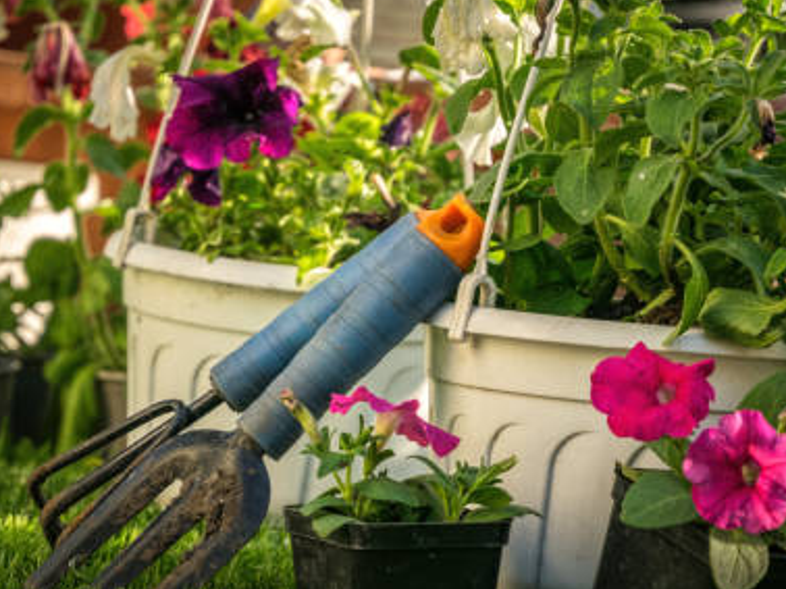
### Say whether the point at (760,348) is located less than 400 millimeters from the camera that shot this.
no

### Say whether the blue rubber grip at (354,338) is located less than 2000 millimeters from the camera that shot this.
yes

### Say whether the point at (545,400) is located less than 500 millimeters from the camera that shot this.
no

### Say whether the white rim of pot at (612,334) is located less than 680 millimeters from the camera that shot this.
no

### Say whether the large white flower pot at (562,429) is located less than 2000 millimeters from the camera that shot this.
yes

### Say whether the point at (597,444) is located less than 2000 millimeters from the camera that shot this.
yes

